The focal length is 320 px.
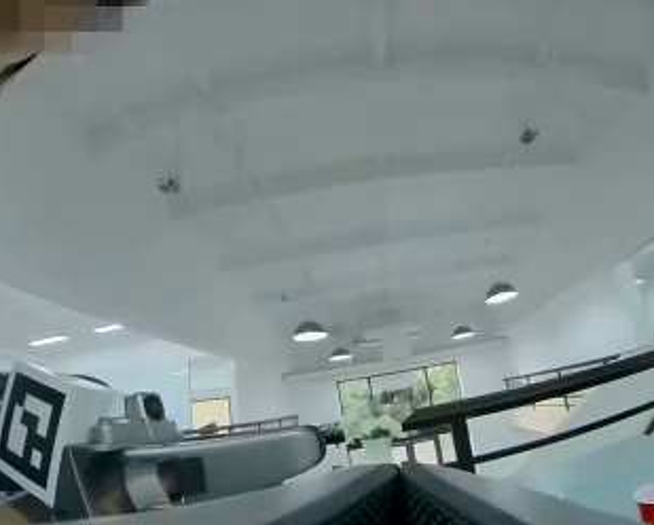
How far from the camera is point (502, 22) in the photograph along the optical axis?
2.05m

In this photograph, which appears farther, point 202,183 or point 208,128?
point 202,183

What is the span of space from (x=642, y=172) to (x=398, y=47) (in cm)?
294.8

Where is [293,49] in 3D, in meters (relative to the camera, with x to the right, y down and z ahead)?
(-0.324, -1.675, 2.392)

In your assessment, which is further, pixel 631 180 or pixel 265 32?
pixel 631 180

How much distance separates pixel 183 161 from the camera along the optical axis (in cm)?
333.0

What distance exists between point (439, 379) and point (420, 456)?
233.9 cm

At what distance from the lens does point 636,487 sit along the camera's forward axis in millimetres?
392

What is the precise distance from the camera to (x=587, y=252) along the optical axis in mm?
3656

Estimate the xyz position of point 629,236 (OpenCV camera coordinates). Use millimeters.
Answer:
(3570, -449, 2793)

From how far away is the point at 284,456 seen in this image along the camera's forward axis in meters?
0.15

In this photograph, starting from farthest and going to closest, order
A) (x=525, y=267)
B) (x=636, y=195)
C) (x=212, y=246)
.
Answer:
(x=525, y=267), (x=212, y=246), (x=636, y=195)

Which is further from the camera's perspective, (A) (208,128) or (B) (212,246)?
(B) (212,246)

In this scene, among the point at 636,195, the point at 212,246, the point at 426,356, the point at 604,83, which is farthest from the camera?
the point at 426,356

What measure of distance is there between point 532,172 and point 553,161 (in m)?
0.32

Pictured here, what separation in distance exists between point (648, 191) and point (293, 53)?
3.82 meters

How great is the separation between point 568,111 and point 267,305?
19.149ft

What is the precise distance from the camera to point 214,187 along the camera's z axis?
377.3cm

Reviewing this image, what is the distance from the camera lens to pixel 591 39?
197.2cm

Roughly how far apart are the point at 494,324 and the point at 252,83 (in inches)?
252.31

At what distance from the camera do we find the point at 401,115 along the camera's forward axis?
3.04 metres

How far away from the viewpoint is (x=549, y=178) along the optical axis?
3.76 metres

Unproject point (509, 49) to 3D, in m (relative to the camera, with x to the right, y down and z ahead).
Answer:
(1.460, -1.924, 2.271)
